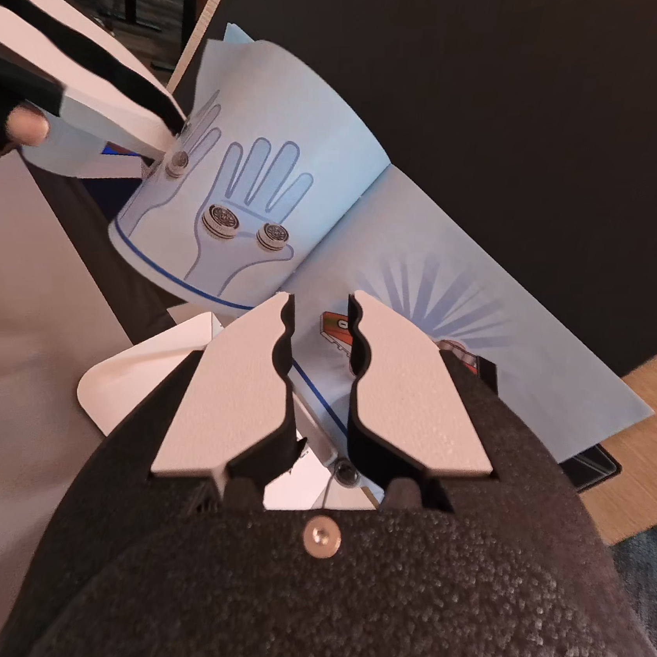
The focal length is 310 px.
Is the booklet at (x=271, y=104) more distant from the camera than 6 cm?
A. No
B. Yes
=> B.
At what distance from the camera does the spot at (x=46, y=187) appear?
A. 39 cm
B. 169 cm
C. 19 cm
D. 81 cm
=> A.
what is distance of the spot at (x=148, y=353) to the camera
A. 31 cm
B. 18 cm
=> A.
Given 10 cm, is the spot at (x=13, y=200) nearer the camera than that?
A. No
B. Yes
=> A.
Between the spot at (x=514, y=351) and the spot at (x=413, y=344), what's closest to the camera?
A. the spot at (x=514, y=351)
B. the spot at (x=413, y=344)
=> B.
